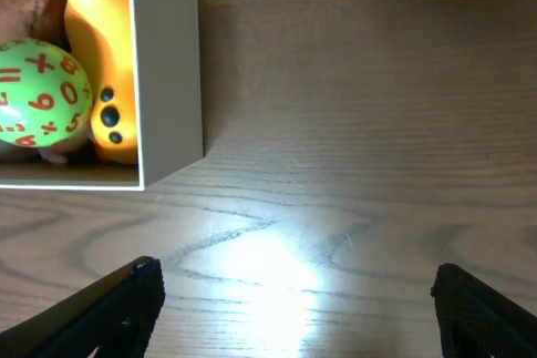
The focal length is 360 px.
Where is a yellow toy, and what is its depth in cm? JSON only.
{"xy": [97, 20], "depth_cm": 23.4}
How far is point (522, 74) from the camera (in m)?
0.276
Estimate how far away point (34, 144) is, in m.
0.217
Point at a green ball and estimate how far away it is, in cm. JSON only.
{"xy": [27, 96], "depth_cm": 19.7}
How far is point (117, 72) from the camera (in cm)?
23.9
